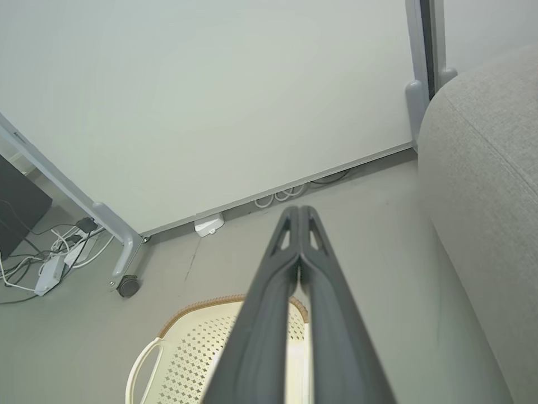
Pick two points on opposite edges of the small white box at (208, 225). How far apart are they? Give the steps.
Real size ~ 9.8 cm
Opposite edges: (195, 230), (223, 220)
Apparent size = sqrt((223 - 195)**2 + (230 - 220)**2) = 30 px
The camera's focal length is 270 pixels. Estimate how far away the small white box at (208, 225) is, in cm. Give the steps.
Depth = focal length * real size / apparent size = 270 * 9.8 / 30 = 88.2 cm
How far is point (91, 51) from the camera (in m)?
0.560
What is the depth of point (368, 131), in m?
0.717
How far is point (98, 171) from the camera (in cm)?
75.3
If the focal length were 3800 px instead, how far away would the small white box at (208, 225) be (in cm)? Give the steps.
Depth = focal length * real size / apparent size = 3800 * 9.8 / 30 = 1241.3 cm
